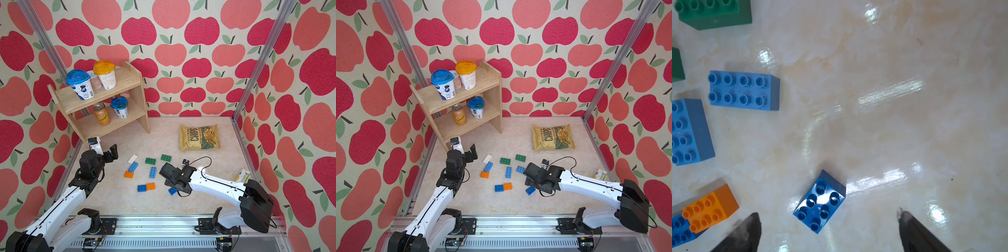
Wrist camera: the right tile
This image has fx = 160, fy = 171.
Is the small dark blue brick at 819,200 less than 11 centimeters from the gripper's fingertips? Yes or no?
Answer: Yes.
